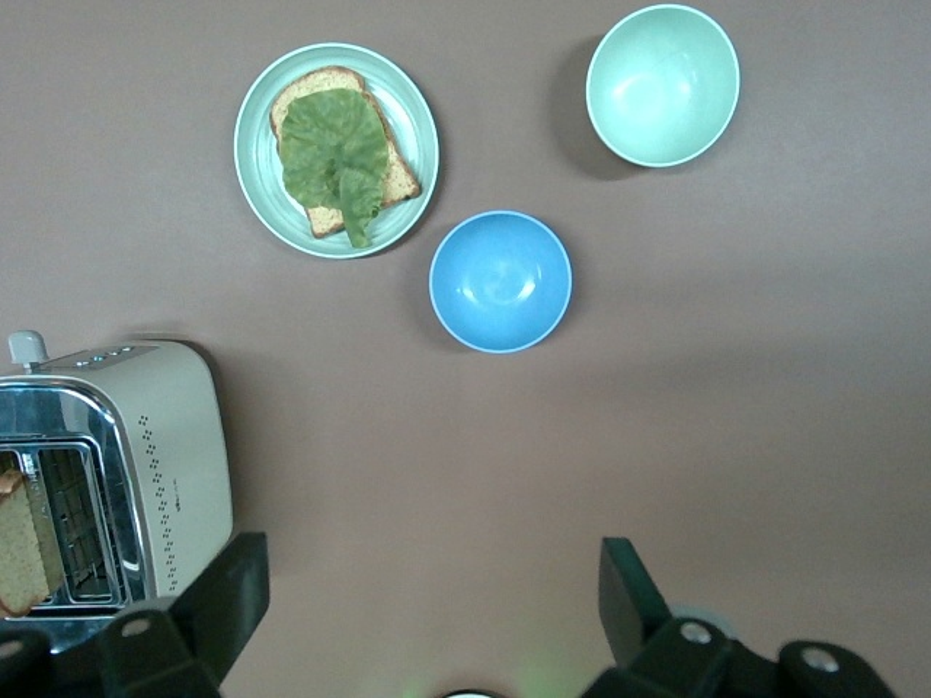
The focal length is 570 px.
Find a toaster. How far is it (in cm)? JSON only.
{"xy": [111, 429], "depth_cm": 44.4}
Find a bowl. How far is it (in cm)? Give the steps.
Pixel: (664, 71)
Opposite edges: (586, 85), (738, 85)
Span in the image = 738 - 586 = 152 px
Actual span ≈ 13.3 cm
Distance = focal length × actual span / span in the image = 570 × 13.3 / 152 = 49.9 cm
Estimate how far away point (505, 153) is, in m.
0.561
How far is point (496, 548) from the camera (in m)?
0.653
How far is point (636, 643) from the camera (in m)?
0.115
